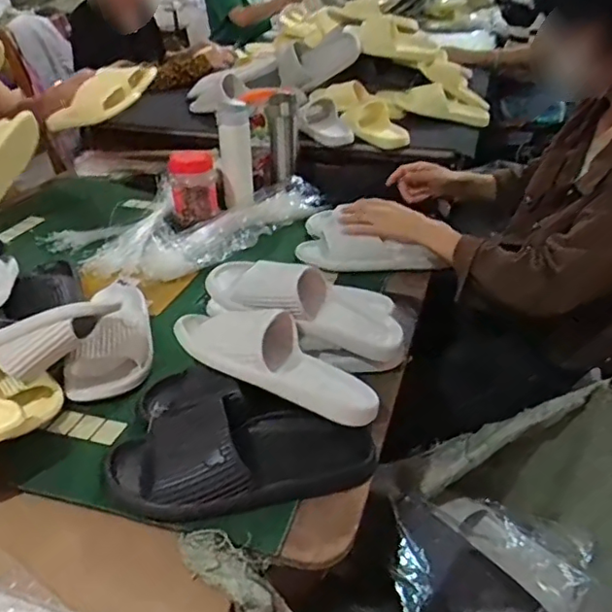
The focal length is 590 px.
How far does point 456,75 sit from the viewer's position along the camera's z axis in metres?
1.73

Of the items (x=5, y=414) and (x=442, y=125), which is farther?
(x=442, y=125)

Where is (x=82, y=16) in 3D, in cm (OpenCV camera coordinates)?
(-72.3, -93.6, 191.0)

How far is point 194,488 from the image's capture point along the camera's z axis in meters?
0.60

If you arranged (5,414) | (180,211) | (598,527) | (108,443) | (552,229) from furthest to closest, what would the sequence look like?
1. (180,211)
2. (552,229)
3. (598,527)
4. (108,443)
5. (5,414)

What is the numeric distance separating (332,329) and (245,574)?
0.33 meters

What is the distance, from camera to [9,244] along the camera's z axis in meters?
1.24

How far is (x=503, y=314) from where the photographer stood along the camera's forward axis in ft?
3.17

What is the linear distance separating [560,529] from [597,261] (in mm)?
428

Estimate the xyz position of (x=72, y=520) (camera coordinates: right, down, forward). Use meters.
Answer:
(-0.245, 0.225, 0.621)

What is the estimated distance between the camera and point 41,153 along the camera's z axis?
2059 mm

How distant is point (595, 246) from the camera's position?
91.4 cm

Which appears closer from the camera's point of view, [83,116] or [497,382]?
[497,382]

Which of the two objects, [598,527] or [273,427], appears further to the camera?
[598,527]

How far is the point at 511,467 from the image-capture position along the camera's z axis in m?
0.86

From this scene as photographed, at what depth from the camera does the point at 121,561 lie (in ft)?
1.93

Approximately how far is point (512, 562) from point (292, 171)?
0.92 m

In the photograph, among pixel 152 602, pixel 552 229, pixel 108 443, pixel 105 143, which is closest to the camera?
pixel 152 602

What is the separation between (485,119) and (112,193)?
91.3 centimetres

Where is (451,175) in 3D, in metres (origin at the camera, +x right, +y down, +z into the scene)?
(0.284, -0.256, 1.158)

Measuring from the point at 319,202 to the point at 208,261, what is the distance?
324 millimetres

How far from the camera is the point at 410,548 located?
0.71 meters

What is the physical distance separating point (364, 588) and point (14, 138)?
1029 millimetres
